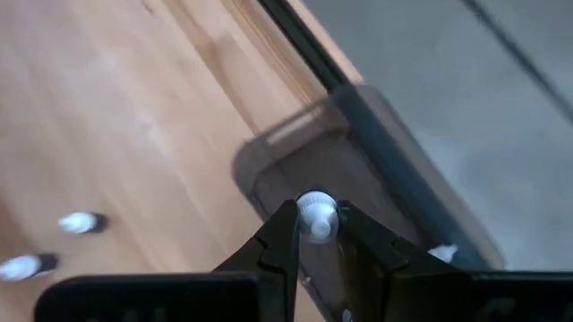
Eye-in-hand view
Which one is more in the foreground, the tiny white-capped food coloring bottle at (315, 215) or pixel (124, 210)? Format: JSON
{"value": "tiny white-capped food coloring bottle at (315, 215)"}
Which one is more in the foreground, pixel (393, 16) or pixel (381, 114)? Format: JSON
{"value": "pixel (381, 114)"}
How far back from the lens is pixel (190, 74), in cm? Format: JSON
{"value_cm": 31}
